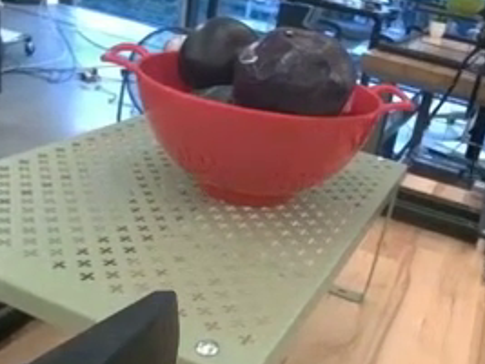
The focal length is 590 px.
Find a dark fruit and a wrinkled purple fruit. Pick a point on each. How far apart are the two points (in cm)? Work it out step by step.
Dark fruit: at (211, 46), depth ≈ 36.9 cm
Wrinkled purple fruit: at (296, 66), depth ≈ 29.5 cm
Gap in the image plane ≈ 6.2 cm
Depth gap = 36.9 - 29.5 = 7.4 cm
Distance = √(gap in the image plane² + depth gap²) = √(6.2² + 7.4²) = 9.7 cm
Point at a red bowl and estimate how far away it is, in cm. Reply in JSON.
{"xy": [255, 155], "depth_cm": 31.3}
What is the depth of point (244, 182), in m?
0.334
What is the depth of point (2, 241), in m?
0.277
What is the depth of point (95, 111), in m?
3.513
